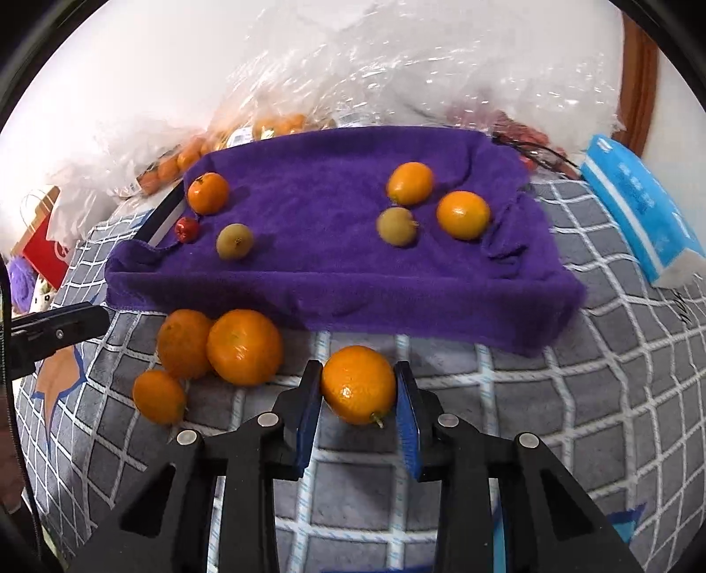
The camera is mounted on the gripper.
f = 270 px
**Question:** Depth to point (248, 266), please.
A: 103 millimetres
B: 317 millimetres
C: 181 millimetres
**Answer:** C

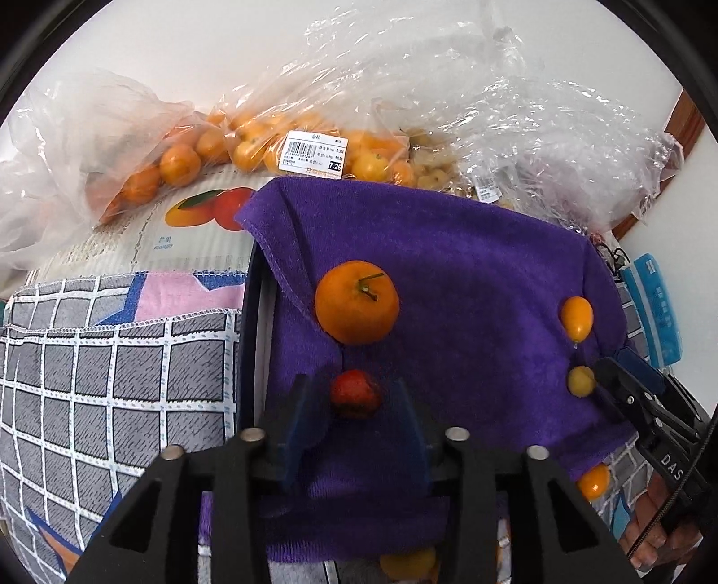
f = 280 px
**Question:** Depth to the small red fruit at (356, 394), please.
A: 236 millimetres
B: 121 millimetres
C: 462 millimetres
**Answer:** B

